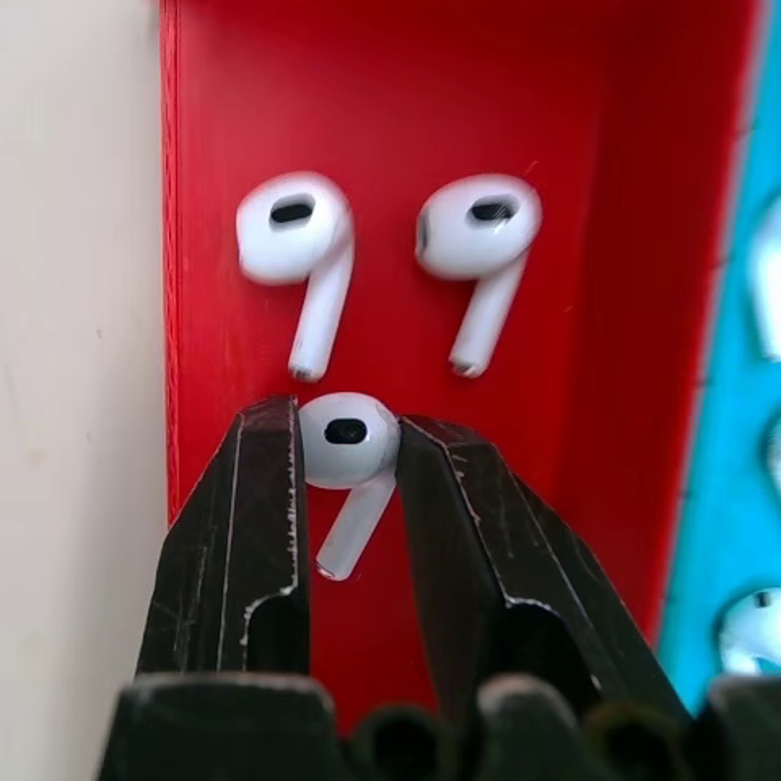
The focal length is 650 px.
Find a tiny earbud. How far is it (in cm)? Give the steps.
Pixel: (296, 236)
Opposite edges: (289, 175), (310, 381)
Span in pixels = √((310 - 289)² + (381 - 175)²) = 207 px
Physical span ≈ 3.0 cm
Depth = focal length × physical span / span in pixels = 650 × 3.0 / 207 = 9.4 cm
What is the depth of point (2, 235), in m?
0.099
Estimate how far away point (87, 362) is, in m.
0.104
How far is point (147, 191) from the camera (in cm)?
9.9
